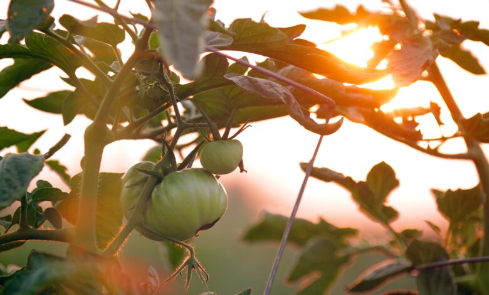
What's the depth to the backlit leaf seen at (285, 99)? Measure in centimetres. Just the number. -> 50.1
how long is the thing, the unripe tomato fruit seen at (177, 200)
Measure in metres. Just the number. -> 0.073
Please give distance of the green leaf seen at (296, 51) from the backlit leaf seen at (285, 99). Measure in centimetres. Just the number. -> 3.7
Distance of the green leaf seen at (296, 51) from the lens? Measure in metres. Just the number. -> 0.516
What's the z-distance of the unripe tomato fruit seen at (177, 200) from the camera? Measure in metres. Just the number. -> 0.517
